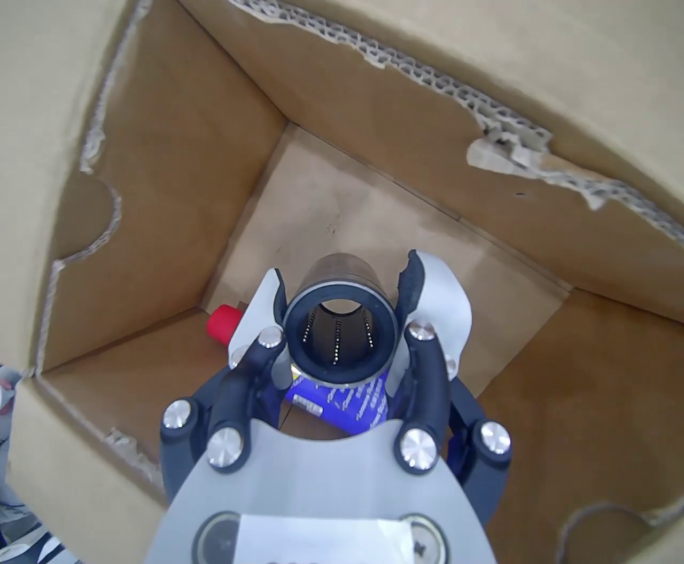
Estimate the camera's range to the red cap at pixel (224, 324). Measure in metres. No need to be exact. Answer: Depth: 0.23 metres.
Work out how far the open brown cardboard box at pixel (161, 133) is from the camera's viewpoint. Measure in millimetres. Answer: 132 millimetres or so.
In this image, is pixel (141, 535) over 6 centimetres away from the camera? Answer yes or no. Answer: Yes.
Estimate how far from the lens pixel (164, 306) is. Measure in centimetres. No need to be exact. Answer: I'd say 22 centimetres.
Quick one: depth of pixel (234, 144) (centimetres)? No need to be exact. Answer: It's 19 centimetres away.
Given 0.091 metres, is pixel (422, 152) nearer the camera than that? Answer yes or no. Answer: No.
